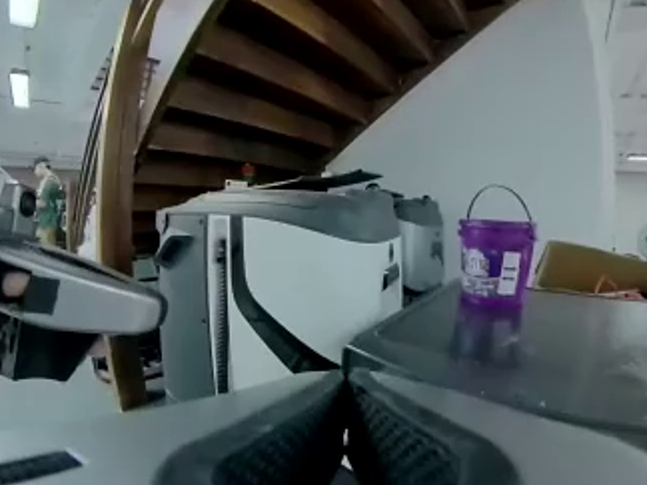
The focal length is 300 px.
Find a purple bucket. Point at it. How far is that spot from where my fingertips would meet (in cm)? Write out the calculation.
Where the fingertips would meet: pixel (336, 365), depth ≈ 10.7 cm
Purple bucket: pixel (494, 246), depth ≈ 54.8 cm
Ahead = object depth − fingertip depth = 54.8 − 10.7 = 44.1 cm
Right of the fingertips ≈ 27.4 cm
Down from the fingertips ≈ -1.0 cm
Distance = √(ahead² + right² + down²) = √(44.1² + 27.4² + (-1.0)²) = 51.9 cm
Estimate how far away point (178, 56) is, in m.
0.959
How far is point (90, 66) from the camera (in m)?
2.171
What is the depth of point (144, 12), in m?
1.052
